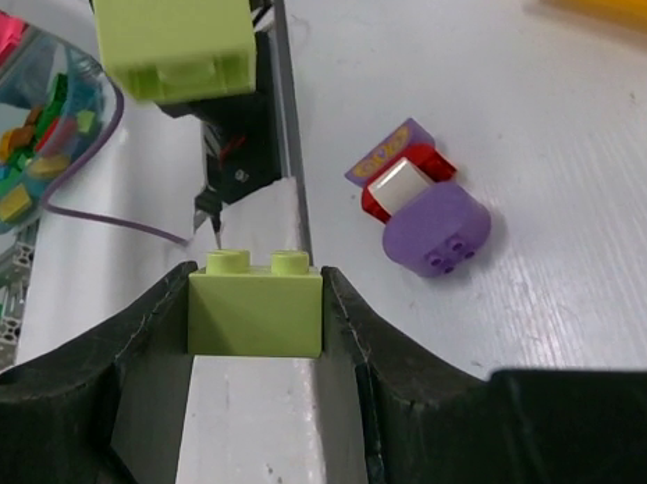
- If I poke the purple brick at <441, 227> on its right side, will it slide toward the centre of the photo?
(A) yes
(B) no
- A
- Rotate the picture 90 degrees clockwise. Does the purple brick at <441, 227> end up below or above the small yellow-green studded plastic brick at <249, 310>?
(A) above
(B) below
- B
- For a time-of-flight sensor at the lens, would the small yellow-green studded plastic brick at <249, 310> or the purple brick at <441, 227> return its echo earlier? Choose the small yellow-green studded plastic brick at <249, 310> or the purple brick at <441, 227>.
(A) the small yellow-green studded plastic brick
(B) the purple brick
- A
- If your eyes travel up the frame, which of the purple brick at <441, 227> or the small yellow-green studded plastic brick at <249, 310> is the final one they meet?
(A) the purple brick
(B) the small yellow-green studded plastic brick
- A
